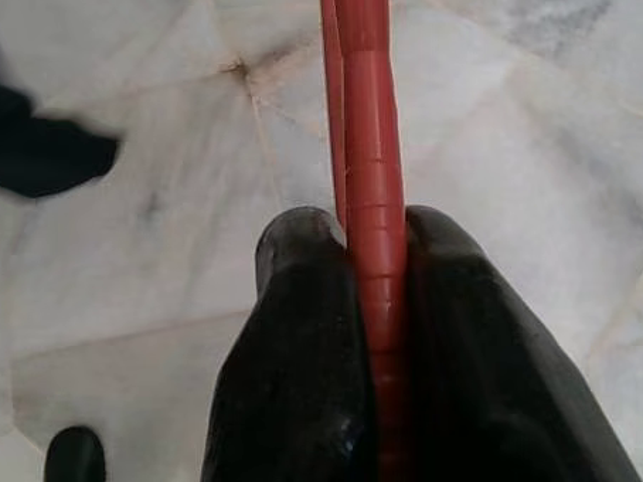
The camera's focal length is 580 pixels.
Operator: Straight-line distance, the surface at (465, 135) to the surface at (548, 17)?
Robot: Approx. 19.8 centimetres
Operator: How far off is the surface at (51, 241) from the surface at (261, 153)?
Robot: Approx. 28.3 centimetres
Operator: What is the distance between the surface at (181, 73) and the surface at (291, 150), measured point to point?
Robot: Approx. 18.6 centimetres
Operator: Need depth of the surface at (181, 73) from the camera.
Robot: Approx. 73.8 centimetres
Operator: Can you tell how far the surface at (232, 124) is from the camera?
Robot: Approx. 71.5 centimetres
